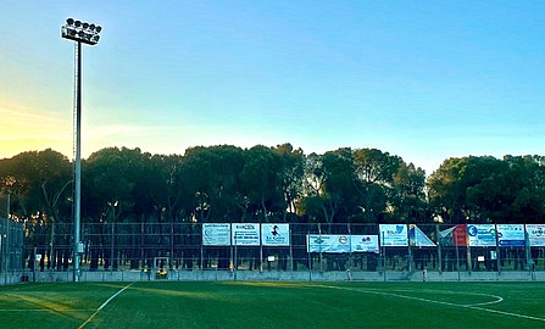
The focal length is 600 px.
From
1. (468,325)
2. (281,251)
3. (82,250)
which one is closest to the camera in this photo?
(468,325)

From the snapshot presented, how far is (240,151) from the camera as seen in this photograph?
63.3 metres

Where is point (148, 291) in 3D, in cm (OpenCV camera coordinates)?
(-560, 575, 2632)

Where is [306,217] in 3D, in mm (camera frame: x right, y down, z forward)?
(3718, 6043, 68667)

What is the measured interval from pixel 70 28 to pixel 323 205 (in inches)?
1414

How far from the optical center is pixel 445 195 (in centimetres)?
7025

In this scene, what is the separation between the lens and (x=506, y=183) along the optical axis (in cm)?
6716

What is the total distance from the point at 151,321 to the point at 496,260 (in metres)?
43.5

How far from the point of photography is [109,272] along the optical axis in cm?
4471

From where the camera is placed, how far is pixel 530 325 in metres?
13.7

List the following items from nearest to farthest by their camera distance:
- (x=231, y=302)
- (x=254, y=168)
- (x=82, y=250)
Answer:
(x=231, y=302) → (x=82, y=250) → (x=254, y=168)

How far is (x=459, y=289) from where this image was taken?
31.9 m

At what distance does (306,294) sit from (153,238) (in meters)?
24.3

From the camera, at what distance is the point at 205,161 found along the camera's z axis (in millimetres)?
61884

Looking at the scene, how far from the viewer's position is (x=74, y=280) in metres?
39.0

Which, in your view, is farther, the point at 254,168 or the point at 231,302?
the point at 254,168

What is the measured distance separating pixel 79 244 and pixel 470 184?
149 feet

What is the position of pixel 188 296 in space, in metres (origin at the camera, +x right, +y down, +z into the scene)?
(-3.24, 5.11, 22.68)

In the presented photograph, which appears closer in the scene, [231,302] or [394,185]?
[231,302]

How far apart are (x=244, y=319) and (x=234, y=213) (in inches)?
1945

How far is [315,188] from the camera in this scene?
6849 centimetres

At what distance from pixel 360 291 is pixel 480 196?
43.1 metres

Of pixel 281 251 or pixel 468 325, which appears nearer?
pixel 468 325
